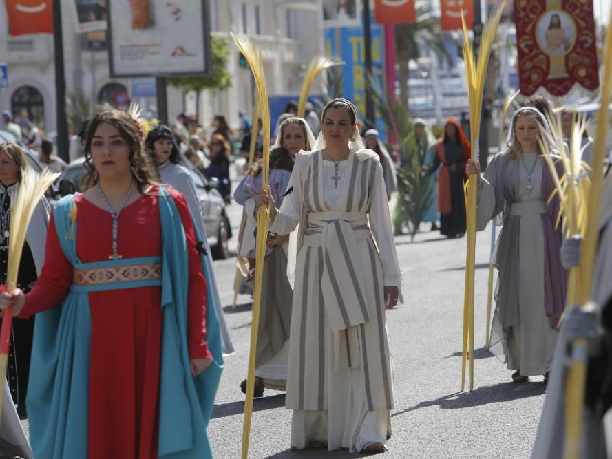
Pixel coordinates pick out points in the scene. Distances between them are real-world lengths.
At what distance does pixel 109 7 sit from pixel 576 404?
61.5 ft

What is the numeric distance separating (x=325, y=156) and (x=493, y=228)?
11.5 feet

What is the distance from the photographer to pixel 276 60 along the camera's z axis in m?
71.8

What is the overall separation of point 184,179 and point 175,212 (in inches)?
180

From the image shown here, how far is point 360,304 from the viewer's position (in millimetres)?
6988

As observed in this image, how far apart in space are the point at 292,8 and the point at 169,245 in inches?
2802

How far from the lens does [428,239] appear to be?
20792 mm

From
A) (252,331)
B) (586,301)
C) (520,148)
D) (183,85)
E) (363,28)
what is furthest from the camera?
(183,85)

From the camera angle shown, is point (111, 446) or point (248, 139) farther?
point (248, 139)

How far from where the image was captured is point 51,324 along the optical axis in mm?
5295

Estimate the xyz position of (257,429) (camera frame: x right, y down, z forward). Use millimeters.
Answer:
(-275, 1141, 7602)

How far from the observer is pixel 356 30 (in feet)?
101

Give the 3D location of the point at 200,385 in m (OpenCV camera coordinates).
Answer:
(-0.42, 0.62, 5.28)

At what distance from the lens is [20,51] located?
5853 centimetres

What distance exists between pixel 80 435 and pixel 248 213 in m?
4.02

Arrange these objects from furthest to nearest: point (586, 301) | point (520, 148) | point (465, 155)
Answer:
point (465, 155) > point (520, 148) > point (586, 301)

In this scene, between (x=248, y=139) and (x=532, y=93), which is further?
(x=248, y=139)

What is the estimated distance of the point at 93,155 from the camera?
5.24 meters

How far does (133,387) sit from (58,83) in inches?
623

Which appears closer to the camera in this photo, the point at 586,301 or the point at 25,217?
the point at 586,301

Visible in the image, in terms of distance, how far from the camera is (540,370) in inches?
340

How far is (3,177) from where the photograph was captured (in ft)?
27.5

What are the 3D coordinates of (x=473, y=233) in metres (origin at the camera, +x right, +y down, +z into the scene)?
(1.06, 0.03, 8.44)
